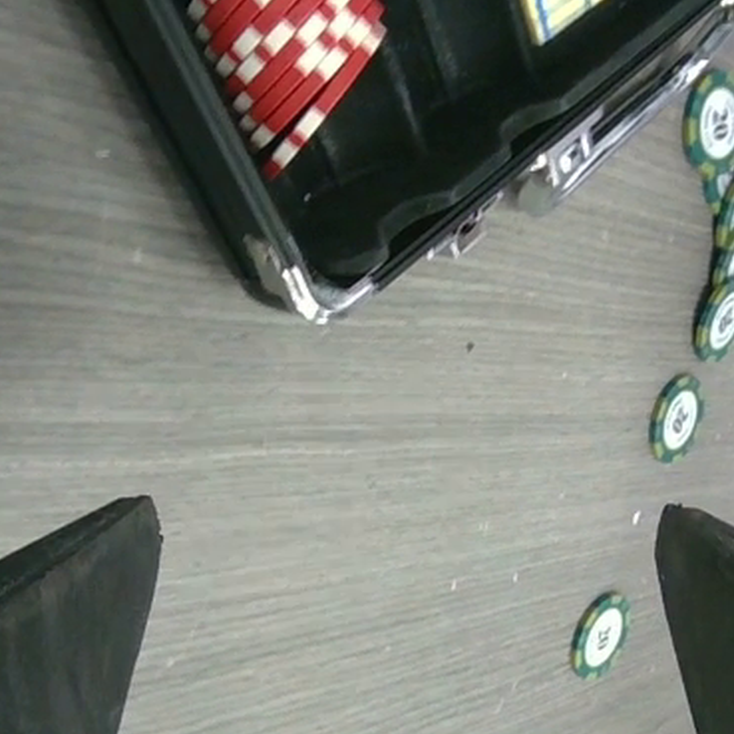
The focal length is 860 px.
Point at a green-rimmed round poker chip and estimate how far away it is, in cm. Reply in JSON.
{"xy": [597, 639], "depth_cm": 37.5}
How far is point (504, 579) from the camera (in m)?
0.32
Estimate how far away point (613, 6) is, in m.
0.24
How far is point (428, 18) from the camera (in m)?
0.21
